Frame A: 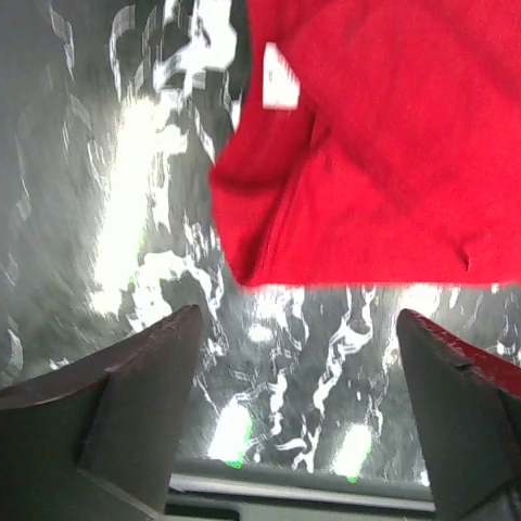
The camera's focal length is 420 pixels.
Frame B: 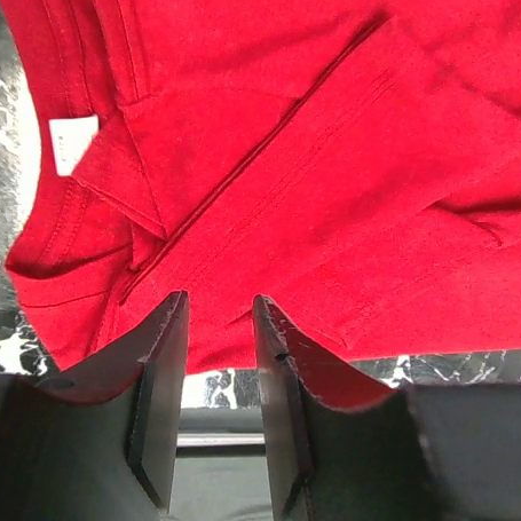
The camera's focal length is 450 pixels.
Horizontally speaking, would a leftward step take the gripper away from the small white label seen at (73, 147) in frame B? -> nope
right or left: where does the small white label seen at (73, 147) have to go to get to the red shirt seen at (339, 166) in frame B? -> right
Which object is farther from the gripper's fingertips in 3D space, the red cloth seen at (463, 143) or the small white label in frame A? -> the red cloth
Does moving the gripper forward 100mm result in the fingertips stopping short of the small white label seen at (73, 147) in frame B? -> nope
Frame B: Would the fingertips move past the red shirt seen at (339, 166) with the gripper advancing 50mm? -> nope
